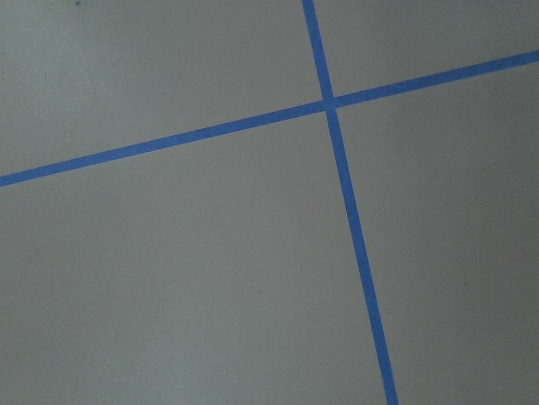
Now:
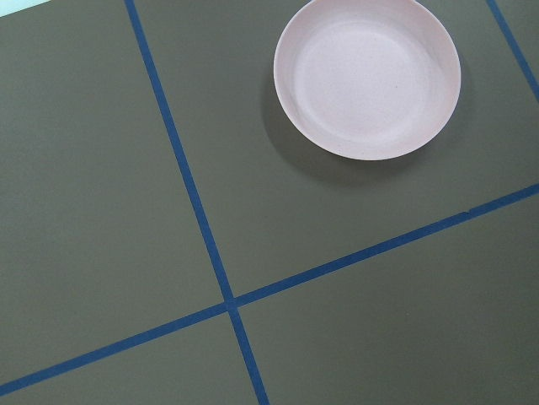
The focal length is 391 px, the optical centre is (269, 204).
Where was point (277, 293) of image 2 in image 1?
[384, 97]
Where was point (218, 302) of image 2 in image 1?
[315, 100]
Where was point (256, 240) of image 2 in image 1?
[368, 35]
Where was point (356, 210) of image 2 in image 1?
[496, 11]
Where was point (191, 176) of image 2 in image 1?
out of view
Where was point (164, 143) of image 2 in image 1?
out of view
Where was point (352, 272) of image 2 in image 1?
[477, 85]
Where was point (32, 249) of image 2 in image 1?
[121, 20]
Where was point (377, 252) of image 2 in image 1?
[512, 65]
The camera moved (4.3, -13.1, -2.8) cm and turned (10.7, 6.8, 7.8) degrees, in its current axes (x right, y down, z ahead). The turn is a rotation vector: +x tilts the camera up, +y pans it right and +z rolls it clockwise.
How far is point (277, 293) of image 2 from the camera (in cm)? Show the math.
Match in image 1: (384, 97)
Lens distortion: small
With the camera's turn undone = (384, 97) rotated by (-10.7, -6.8, -7.8) degrees = (322, 163)
Shift in y = 163 - 293 = -130 px
Pixels from centre = 163 - 204 = -41 px
Depth = (focal length * move down - pixels from centre * move ahead) / shift = (391 * (-13.1) - (-41) * (-2.8)) / (-130) = (-5122.1 - 114.8) / (-130) = -5236.9 / (-130) = 40.3 cm
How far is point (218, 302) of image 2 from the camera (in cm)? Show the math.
Match in image 1: (315, 100)
Lens distortion: small
With the camera's turn undone = (315, 100) rotated by (-10.7, -6.8, -7.8) degrees = (259, 174)
Shift in y = 174 - 302 = -128 px
Pixels from centre = 174 - 204 = -30 px
Depth = (focal length * move down - pixels from centre * move ahead) / shift = (391 * (-13.1) - (-30) * (-2.8)) / (-128) = (-5122.1 - 84) / (-128) = -5206.1 / (-128) = 40.7 cm
